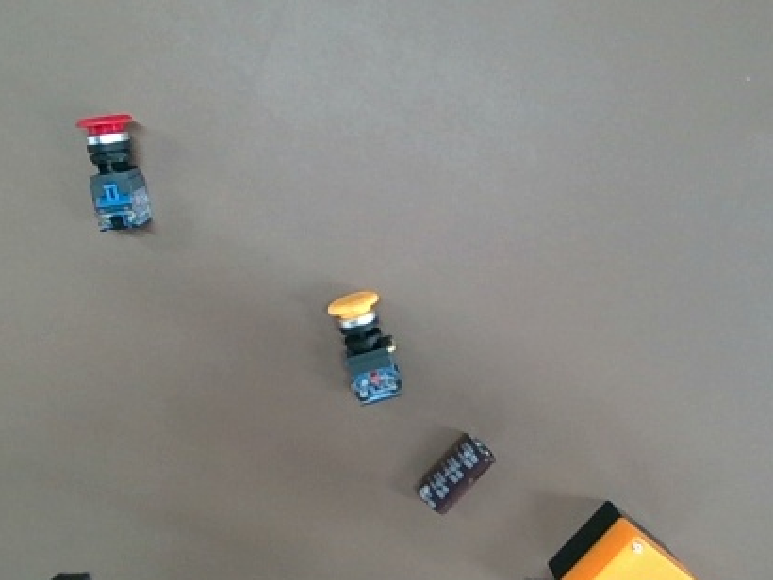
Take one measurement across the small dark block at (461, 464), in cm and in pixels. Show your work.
Real size ≈ 6.5 cm
Endpoints: (425, 501), (484, 442)
Size in the image = √((484 − 425)² + (501 − 442)²) = 83 px
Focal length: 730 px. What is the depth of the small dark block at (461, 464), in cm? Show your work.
Depth = focal length × real size ÷ size in the image = 730 × 6.5 ÷ 83 = 57.2 cm
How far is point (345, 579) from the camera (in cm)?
61.3
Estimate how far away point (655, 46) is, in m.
0.524
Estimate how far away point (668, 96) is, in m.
0.532
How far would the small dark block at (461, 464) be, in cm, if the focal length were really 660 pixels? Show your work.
Depth = focal length × real size ÷ size in the image = 660 × 6.5 ÷ 83 = 51.7 cm
